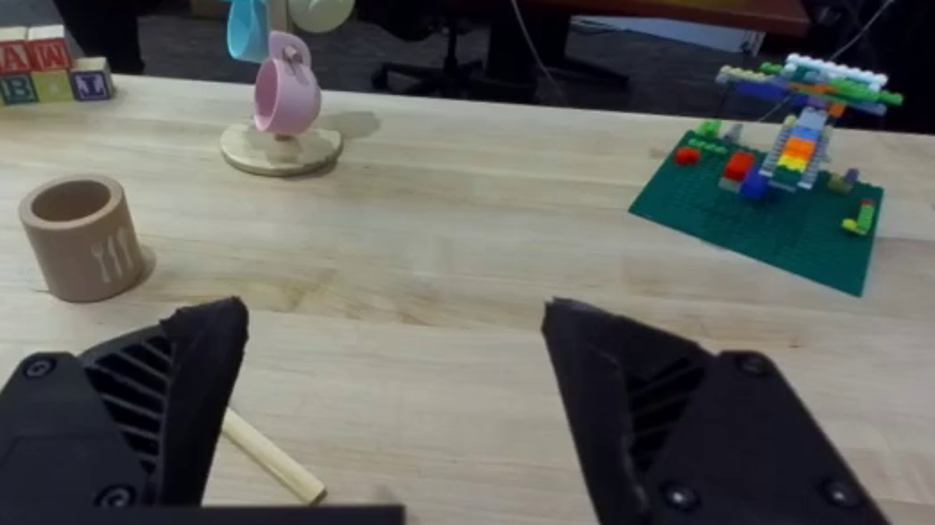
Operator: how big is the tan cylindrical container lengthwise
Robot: ~3.1 in
